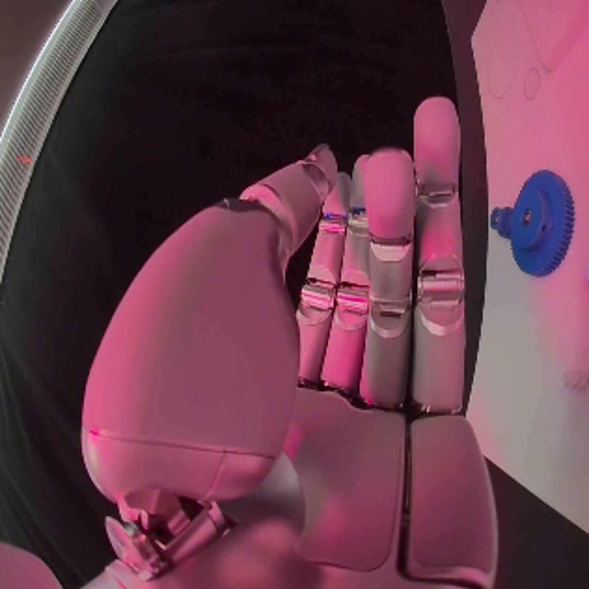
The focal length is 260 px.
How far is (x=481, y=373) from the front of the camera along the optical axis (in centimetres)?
20.2

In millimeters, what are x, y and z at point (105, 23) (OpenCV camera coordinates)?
(-1091, -1219, 833)

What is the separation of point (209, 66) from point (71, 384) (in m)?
1.041

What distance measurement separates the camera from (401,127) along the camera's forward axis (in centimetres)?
56.5

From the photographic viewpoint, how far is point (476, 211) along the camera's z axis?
9.24 inches

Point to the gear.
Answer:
(543, 217)

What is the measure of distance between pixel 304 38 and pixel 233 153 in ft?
1.289

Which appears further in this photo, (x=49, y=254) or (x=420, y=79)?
(x=49, y=254)

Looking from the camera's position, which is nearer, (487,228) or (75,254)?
(487,228)

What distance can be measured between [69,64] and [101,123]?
0.614 m

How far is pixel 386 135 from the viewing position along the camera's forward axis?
0.569 m

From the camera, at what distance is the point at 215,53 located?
0.673 m

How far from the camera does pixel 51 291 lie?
72.2cm

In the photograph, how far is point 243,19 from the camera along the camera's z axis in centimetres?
66.8

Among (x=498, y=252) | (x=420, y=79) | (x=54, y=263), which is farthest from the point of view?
(x=54, y=263)

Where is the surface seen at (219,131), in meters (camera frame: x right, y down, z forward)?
(-0.217, -0.375, 0.645)

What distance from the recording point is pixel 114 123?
72.4 centimetres

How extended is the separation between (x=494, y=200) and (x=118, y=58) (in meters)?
1.399
